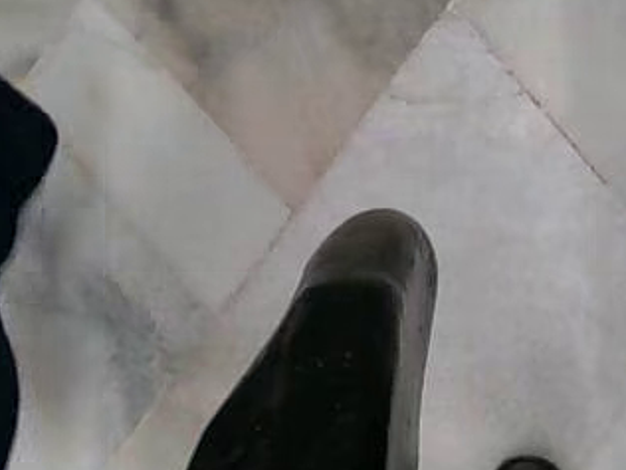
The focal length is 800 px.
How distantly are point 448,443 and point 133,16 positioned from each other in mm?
490

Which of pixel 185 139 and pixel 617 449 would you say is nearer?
pixel 617 449

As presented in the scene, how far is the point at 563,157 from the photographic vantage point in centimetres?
64.4

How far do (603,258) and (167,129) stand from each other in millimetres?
406

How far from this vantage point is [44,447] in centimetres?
75.2

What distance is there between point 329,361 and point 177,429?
0.679m

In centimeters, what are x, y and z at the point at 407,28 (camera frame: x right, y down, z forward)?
(8.4, -18.1, 69.8)

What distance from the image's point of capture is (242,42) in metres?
0.745

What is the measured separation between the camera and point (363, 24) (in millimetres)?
711

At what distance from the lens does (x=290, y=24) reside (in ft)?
2.405

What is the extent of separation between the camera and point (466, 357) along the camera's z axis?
2.126ft

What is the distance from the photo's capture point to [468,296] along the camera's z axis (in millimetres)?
653

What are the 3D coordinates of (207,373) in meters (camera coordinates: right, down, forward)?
(-0.089, 0.121, 0.713)

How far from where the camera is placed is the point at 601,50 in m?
0.644

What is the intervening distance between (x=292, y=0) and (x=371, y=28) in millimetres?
81

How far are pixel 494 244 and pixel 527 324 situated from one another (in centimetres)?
7.1

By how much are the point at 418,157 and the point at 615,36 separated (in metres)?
0.194

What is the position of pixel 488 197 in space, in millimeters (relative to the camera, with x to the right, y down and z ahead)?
(148, -31, 658)

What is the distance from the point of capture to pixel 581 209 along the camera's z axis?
634 mm
